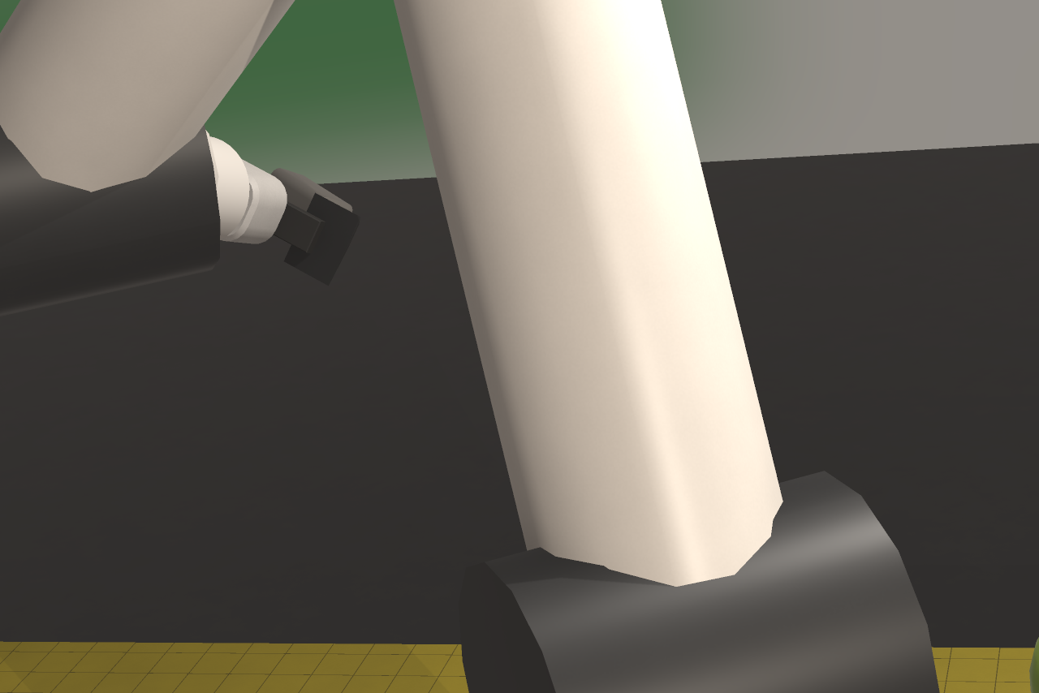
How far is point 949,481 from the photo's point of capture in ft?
11.445

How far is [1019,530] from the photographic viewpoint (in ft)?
10.777

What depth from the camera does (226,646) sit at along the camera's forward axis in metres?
1.190

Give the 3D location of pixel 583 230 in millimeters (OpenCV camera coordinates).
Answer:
(19, -34, 640)

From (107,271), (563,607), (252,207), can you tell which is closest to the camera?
(563,607)

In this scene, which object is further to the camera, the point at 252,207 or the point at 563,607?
the point at 252,207

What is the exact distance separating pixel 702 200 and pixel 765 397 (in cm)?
330.5

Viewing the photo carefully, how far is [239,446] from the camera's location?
13.273 feet

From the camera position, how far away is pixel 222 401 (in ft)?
14.106

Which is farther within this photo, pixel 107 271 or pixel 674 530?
pixel 107 271

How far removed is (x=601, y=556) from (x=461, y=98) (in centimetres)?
14.1

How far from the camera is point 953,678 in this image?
3.462 feet

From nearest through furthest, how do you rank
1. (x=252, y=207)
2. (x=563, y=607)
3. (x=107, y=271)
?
(x=563, y=607) → (x=107, y=271) → (x=252, y=207)

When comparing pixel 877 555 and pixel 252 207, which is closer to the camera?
pixel 877 555

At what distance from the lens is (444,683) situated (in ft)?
3.664

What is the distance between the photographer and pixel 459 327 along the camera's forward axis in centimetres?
455.3

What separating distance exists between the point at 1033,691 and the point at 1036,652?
17mm

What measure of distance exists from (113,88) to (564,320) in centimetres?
22.1

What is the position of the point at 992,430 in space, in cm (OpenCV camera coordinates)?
(78.7, 14.0, 366.6)

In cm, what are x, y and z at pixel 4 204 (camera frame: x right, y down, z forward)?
(-18.8, -5.2, 80.2)

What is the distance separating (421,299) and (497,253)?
4.130 m

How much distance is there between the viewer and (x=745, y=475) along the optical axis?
65.2cm

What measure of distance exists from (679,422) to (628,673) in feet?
0.246
